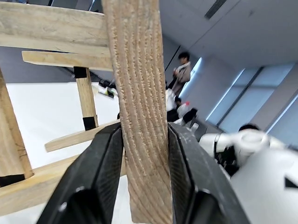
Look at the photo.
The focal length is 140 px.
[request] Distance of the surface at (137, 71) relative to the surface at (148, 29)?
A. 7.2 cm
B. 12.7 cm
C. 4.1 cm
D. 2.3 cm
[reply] D
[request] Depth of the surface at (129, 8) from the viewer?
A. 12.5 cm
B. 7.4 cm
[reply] B
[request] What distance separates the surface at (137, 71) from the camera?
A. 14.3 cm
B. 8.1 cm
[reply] B
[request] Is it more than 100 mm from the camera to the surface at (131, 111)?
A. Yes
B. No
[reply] B
